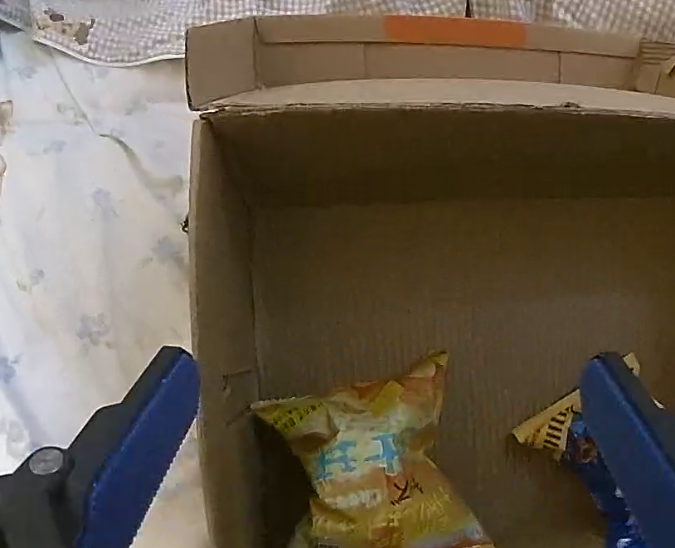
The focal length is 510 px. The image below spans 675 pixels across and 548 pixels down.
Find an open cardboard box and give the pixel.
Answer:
(220, 265)

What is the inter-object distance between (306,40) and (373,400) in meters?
0.224

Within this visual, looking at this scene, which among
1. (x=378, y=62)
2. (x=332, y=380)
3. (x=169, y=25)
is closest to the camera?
(x=332, y=380)

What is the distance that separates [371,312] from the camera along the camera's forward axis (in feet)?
0.793

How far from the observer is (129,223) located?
31.9 centimetres

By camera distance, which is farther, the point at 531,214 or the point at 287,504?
the point at 531,214

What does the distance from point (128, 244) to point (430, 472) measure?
0.227 metres

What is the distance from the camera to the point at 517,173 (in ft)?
0.705

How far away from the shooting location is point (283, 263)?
244 mm

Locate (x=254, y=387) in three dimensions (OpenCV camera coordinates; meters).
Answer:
(-0.037, 0.051, 0.221)

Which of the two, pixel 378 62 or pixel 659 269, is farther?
pixel 378 62

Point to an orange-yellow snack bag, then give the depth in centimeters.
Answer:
(377, 481), 17.8 centimeters

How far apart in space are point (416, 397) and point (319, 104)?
12.3 cm

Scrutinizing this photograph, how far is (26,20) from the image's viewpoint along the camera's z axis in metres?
0.416

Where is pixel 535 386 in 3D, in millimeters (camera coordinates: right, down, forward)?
(97, 58, 237)

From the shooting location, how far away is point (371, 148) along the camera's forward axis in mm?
180

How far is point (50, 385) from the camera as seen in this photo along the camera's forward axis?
0.850 feet

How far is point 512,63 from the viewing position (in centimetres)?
30.9

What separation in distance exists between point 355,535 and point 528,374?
12.0cm
